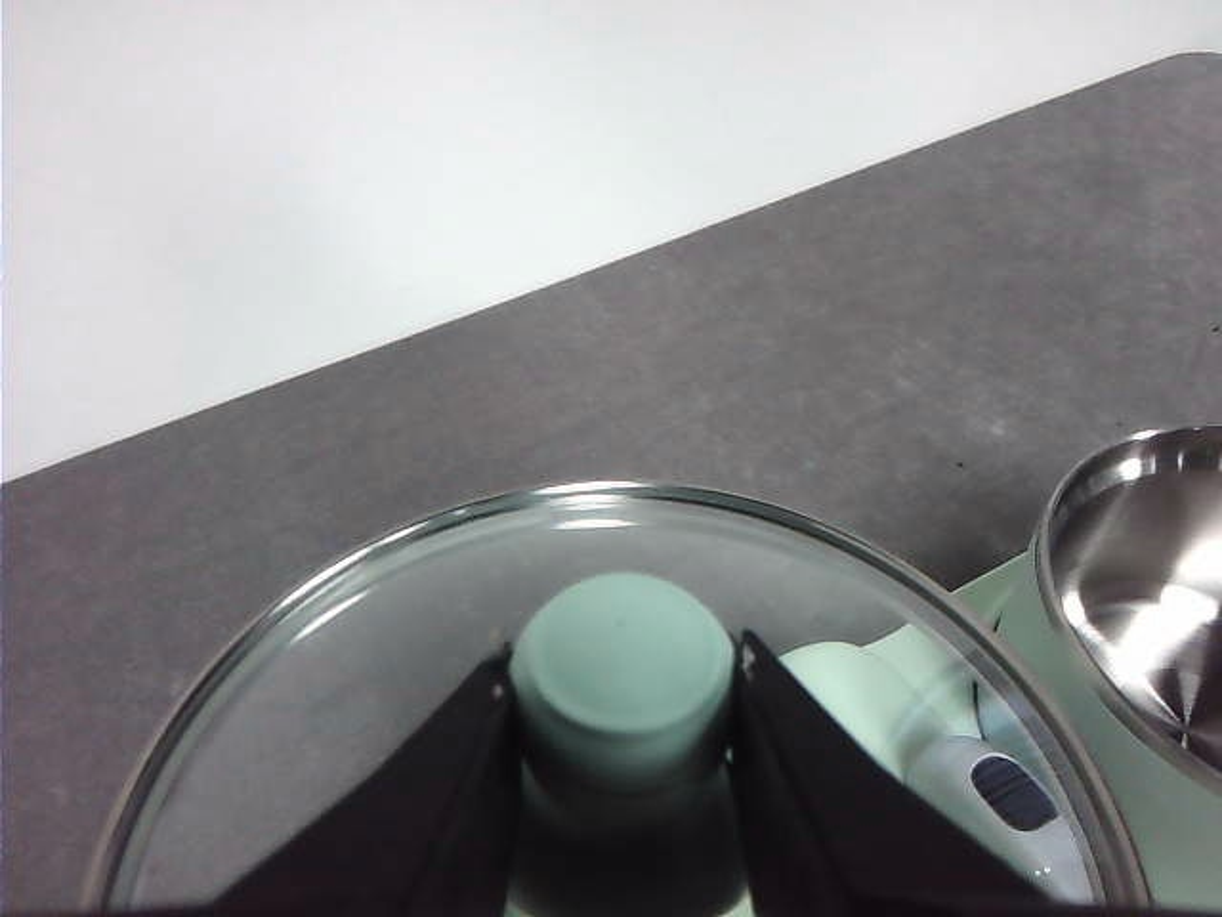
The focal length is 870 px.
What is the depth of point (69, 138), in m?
0.435
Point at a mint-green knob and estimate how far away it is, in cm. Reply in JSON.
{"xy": [621, 667], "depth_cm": 10.7}
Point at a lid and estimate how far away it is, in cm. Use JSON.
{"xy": [346, 667], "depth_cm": 16.3}
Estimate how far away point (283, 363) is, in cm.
57.8
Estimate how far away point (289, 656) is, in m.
0.161
